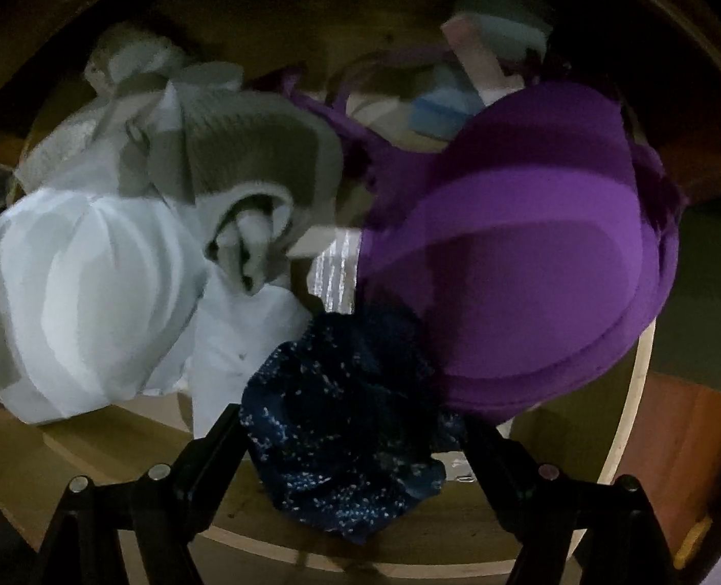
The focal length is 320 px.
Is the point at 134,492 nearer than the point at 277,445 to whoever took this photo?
Yes

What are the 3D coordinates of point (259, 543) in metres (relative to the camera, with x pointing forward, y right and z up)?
(0.112, -0.050, -0.122)

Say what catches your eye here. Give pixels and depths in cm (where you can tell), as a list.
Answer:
- dark blue speckled garment [344, 442]: 8.6 cm
- purple bra [523, 274]

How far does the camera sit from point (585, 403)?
11.5 centimetres

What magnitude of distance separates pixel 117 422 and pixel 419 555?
0.648ft

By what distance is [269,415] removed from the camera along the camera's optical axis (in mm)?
83

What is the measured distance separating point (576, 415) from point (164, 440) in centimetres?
22.4

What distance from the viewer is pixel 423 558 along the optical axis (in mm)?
108

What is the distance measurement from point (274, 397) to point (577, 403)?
13.7 centimetres

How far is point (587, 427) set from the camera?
11.0cm

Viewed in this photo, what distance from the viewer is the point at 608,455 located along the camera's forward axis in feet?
0.304

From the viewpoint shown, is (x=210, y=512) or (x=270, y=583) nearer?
(x=210, y=512)

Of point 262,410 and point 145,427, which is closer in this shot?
point 262,410

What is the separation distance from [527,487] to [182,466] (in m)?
0.090

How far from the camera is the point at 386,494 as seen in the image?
0.274ft

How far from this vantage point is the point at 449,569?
10.1 centimetres

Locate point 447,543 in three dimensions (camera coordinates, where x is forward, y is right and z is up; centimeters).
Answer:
(11.6, 4.5, -12.5)

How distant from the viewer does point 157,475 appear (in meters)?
0.059
